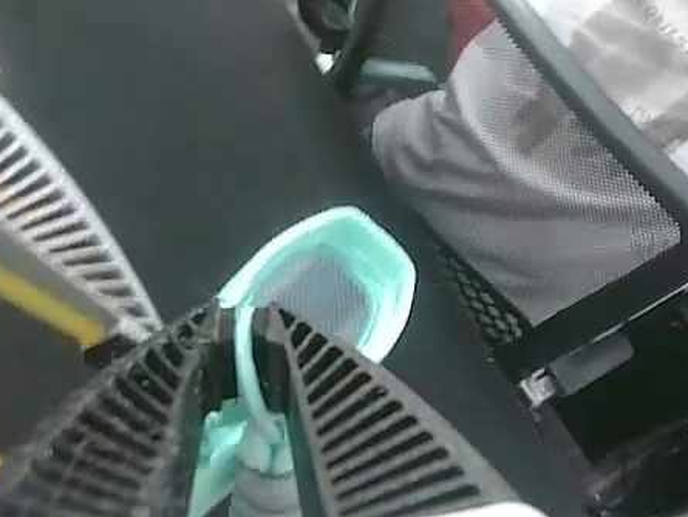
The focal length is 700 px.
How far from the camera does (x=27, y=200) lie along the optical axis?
123 mm

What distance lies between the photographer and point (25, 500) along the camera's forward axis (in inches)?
3.11

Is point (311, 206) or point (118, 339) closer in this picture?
point (118, 339)

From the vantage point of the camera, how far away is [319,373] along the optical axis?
0.107m

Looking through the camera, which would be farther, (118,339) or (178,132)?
(178,132)

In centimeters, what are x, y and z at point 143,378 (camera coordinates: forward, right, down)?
(10.3, -2.9, 1.8)

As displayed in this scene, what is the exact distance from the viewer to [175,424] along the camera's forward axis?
3.68 inches

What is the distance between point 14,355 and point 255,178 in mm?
197

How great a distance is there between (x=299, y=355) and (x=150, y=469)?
0.100ft

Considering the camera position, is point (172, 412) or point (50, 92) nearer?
point (172, 412)

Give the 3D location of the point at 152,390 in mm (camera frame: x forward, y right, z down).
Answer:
(100, -27, 19)

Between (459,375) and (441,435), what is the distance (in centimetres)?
39.7

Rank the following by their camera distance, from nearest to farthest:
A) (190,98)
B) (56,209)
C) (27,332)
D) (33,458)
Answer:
(33,458)
(56,209)
(27,332)
(190,98)

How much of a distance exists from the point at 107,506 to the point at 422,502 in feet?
0.119

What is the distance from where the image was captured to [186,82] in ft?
1.564

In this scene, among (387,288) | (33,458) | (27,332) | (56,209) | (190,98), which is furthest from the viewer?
(190,98)

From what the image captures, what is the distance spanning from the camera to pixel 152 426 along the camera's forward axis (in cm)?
9.3

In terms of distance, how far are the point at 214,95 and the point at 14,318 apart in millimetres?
220

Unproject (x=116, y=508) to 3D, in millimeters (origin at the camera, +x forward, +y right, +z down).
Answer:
(80, -26, 28)

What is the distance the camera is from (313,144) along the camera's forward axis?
0.517m

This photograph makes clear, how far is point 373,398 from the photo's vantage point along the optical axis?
0.331ft

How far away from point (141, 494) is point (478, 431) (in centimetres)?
40.7

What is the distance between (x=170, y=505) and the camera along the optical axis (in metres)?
0.090
